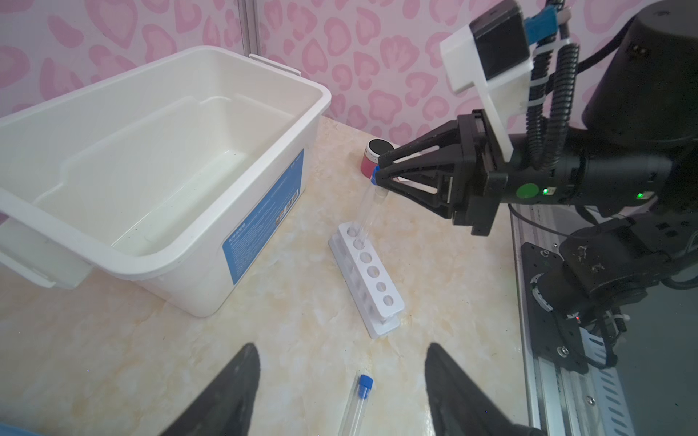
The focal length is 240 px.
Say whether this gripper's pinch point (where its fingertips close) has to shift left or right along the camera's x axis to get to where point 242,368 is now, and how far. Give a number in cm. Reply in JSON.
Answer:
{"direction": "left", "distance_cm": 3.1}

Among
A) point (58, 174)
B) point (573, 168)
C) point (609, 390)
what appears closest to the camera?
point (573, 168)

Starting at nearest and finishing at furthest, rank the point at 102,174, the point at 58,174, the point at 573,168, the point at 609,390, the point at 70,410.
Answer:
the point at 573,168 < the point at 70,410 < the point at 58,174 < the point at 102,174 < the point at 609,390

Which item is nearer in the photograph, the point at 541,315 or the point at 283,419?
the point at 283,419

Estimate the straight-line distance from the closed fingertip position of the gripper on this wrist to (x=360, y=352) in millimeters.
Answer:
250

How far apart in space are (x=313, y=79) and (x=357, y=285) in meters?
0.548

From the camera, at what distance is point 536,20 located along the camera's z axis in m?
0.146

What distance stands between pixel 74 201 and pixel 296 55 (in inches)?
21.78

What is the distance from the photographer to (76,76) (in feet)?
1.189

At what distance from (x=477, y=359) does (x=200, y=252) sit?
0.365 metres

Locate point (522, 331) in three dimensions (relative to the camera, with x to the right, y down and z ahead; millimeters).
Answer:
(274, 160, 365)

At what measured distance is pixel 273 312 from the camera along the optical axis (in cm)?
32.9

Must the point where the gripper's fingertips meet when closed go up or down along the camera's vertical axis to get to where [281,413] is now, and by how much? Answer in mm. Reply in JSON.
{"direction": "down", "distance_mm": 150}

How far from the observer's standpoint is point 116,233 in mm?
344

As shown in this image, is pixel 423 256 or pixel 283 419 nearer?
pixel 283 419

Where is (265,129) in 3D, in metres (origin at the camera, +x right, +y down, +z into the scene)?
(-0.133, -0.147, 0.437)

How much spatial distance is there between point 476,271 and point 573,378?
0.556ft

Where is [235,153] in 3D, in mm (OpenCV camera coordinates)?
(-212, -122, 496)

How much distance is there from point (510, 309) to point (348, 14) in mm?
629

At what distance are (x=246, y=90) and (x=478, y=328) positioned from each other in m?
0.505

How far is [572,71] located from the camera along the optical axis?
0.470ft

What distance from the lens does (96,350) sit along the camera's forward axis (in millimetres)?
275

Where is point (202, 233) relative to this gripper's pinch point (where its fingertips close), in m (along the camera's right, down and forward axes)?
(-0.105, -0.039, 0.094)

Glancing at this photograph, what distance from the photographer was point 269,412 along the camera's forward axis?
0.266m

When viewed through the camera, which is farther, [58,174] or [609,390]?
[609,390]

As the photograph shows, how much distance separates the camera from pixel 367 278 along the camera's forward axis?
1.070ft

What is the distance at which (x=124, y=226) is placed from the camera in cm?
35.3
